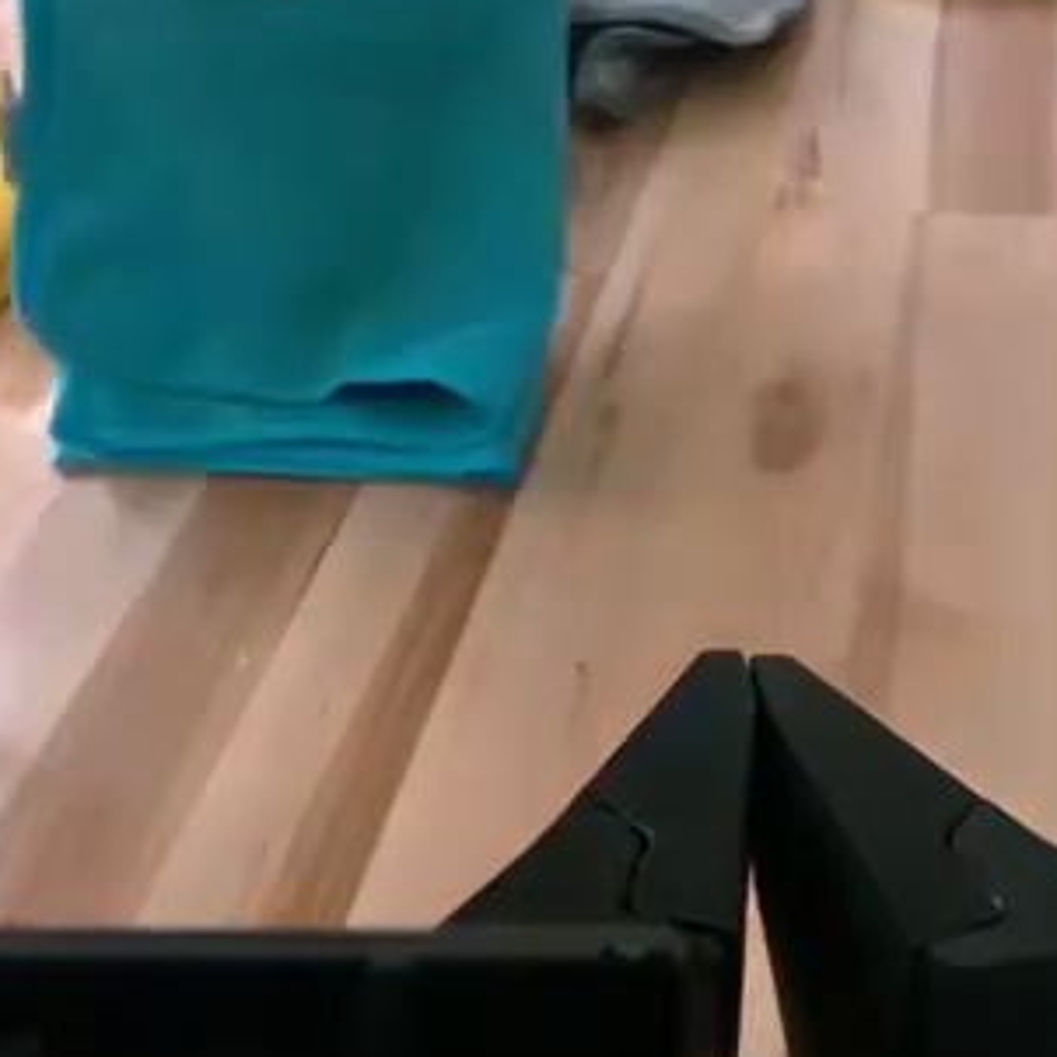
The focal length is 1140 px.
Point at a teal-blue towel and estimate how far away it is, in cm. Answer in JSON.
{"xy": [292, 173], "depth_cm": 28.2}
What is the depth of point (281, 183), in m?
0.283
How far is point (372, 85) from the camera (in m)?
0.273
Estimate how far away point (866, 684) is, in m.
0.252
